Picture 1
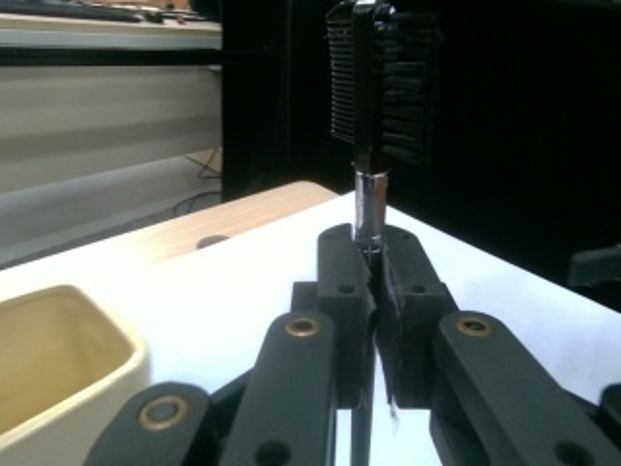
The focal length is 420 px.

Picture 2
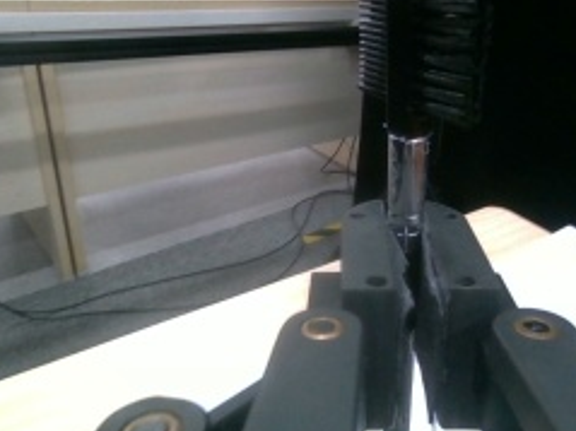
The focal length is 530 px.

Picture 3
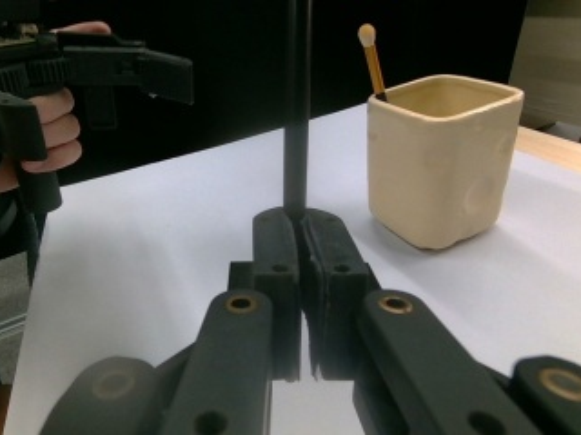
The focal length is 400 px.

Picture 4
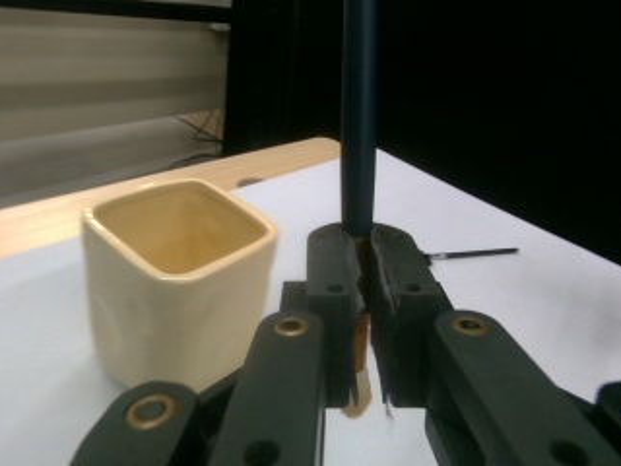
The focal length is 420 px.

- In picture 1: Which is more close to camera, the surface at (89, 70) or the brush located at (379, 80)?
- For the surface at (89, 70) versus the brush located at (379, 80), closer to the camera is the brush located at (379, 80).
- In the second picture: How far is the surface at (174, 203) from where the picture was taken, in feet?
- From where the picture was taken, the surface at (174, 203) is about 5.8 ft away.
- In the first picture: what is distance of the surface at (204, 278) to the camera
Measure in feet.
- The surface at (204, 278) sits 1.4 ft from the camera.
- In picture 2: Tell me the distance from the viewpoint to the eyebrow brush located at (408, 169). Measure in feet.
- The camera is separated from the eyebrow brush located at (408, 169) by 0.3 ft.
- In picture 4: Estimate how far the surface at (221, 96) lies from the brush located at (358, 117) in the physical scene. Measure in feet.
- The vector from the brush located at (358, 117) to the surface at (221, 96) has a length of 6.3 ft.
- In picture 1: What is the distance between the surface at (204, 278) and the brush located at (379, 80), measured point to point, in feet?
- The surface at (204, 278) and the brush located at (379, 80) are 1.2 ft apart.
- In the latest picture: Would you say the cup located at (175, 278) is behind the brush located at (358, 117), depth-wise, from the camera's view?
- yes
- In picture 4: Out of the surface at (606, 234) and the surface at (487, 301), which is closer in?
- Comparing how far the surface at (606, 234) and the surface at (487, 301) are from the camera, the nearer is the surface at (487, 301).
